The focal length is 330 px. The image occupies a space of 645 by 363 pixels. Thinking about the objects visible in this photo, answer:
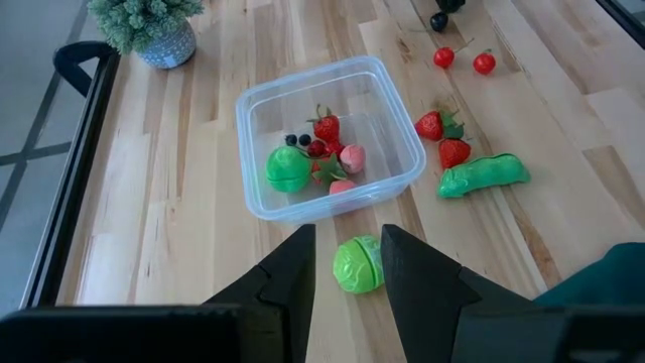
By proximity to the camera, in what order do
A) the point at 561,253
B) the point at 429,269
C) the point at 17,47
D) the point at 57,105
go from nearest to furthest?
1. the point at 429,269
2. the point at 561,253
3. the point at 57,105
4. the point at 17,47

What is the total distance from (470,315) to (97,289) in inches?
16.76

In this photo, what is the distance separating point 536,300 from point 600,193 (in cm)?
14.6

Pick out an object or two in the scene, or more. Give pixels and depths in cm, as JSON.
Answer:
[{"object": "round green ball-shaped veggie", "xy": [355, 263], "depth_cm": 29.0}, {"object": "long green veggie", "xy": [482, 173], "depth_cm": 32.4}]

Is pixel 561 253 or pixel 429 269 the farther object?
pixel 561 253

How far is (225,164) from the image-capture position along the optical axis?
424 millimetres

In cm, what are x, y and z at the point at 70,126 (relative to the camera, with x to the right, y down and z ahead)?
(-144.7, -33.1, 183.0)

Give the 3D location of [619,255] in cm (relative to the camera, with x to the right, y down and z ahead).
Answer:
(25.5, 6.1, 28.0)

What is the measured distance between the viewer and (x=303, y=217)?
1.091 ft

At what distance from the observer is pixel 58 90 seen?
202.0 centimetres

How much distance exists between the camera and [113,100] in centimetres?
51.9

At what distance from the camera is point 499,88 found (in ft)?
1.36

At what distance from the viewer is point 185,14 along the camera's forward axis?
0.47 metres

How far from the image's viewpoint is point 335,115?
1.376 ft

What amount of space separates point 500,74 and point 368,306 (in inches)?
13.50

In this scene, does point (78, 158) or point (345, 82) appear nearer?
point (345, 82)

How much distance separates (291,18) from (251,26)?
7.1 centimetres

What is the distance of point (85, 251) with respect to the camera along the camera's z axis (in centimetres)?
38.8
